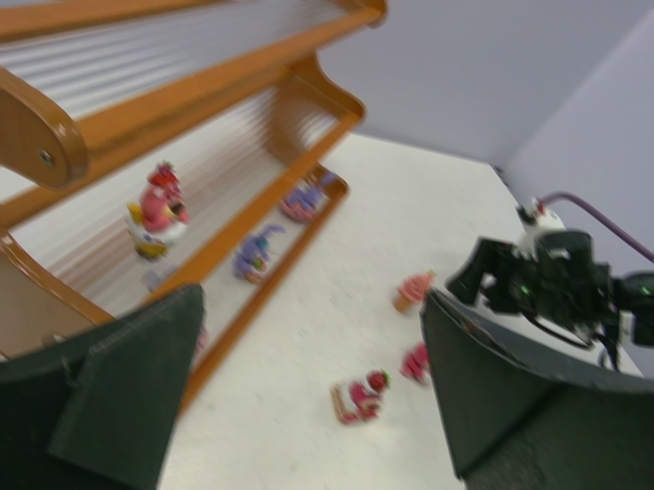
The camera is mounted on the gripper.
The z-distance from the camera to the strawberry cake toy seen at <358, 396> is 43.7 centimetres.
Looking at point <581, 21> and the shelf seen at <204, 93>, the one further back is point <581, 21>.
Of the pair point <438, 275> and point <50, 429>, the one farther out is point <438, 275>.
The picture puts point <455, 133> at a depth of 100.5 centimetres.
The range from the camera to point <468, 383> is 10.1 centimetres.
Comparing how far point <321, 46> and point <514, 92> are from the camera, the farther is point <514, 92>.
